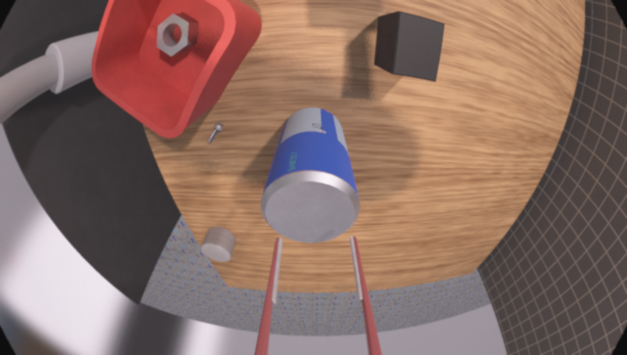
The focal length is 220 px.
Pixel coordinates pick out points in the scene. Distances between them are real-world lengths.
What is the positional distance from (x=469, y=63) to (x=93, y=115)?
69.6cm

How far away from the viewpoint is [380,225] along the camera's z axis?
0.33m

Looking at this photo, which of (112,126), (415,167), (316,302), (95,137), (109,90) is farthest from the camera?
(316,302)

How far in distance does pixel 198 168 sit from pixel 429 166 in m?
0.31

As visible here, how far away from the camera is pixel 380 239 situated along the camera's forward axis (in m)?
0.35

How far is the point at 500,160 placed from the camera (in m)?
0.25

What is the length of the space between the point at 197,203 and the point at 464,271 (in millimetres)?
665

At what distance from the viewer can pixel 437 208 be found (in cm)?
30.6

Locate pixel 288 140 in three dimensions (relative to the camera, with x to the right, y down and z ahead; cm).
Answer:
(-1.9, -2.8, 16.2)

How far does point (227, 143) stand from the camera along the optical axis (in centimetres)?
24.2

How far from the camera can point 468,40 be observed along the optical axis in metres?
0.16

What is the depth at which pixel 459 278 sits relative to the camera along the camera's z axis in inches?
79.86

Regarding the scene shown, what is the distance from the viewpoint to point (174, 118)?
0.549ft

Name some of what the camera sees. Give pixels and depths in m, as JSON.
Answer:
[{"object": "can", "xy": [310, 180], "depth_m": 0.120}, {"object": "nut", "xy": [168, 34], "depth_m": 0.149}, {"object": "bolt", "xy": [215, 132], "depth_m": 0.223}, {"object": "cylinder", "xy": [219, 244], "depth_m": 0.309}, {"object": "block", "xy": [409, 45], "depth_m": 0.126}, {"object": "bin", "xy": [163, 75], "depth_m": 0.184}]

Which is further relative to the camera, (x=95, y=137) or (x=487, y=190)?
(x=95, y=137)

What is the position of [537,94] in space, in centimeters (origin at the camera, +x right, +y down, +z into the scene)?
(32.9, -12.2, 17.5)

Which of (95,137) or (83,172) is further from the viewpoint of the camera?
(95,137)

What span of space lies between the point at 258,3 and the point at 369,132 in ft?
0.59
